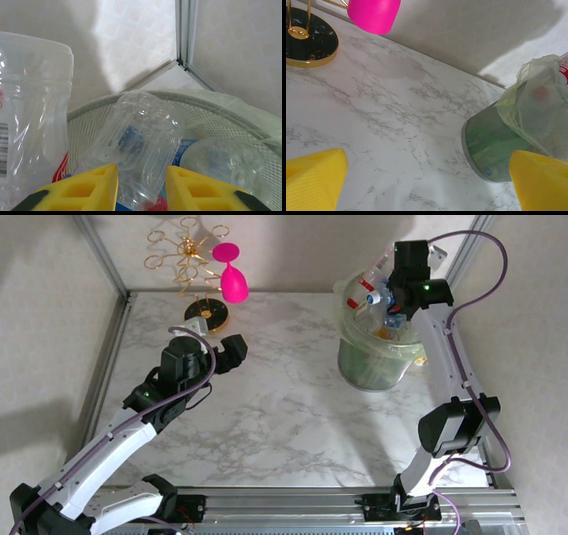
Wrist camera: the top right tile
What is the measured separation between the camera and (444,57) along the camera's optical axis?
2.169ft

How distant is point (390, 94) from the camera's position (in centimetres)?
44.6

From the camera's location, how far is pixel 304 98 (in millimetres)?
329

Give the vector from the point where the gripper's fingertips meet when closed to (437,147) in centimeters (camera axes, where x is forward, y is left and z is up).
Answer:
(35.3, -2.6, -8.1)

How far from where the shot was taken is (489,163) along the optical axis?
0.44 m

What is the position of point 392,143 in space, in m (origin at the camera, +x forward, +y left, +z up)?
(0.386, 0.076, -0.087)

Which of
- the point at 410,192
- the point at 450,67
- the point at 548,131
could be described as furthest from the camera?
the point at 450,67

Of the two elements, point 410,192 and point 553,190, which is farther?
point 410,192

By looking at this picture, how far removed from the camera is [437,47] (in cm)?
61.8

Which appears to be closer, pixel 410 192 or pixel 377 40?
pixel 410 192

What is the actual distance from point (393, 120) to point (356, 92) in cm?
10.7

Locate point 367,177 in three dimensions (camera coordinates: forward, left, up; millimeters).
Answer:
(326, 112, -138)

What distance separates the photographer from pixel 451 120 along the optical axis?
0.52 meters

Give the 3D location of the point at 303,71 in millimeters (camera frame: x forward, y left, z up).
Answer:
(352, 253, 68)

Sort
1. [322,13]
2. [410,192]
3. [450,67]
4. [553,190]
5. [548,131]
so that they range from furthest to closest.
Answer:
[450,67]
[322,13]
[410,192]
[548,131]
[553,190]

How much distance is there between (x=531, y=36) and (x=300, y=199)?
2.416 feet

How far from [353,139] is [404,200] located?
15.9cm

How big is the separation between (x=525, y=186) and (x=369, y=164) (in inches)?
12.31

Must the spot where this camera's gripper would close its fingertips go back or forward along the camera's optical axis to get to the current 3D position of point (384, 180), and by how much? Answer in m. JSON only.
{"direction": "forward", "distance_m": 0.244}

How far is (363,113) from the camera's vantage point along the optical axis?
0.38 m

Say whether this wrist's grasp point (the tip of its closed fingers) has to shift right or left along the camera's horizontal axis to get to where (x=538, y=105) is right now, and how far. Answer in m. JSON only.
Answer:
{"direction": "right", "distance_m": 0.218}

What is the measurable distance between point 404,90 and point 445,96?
0.492ft

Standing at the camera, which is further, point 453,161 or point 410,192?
point 453,161

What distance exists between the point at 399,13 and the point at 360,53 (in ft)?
0.55

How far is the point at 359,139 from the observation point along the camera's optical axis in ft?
1.15

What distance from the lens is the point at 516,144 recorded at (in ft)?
1.25

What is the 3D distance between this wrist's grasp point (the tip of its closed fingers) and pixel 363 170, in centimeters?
27.9
